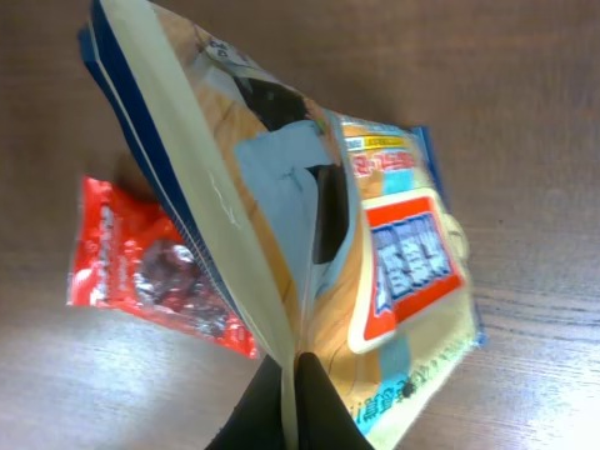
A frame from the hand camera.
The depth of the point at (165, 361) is 362 mm.
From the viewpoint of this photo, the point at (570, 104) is 230 mm away.
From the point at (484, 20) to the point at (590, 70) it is 63 mm.
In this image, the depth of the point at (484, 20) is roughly 233 mm.
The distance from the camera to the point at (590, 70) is 224 mm.
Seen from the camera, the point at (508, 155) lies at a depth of 245 mm.
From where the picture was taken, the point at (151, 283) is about 301 mm away.
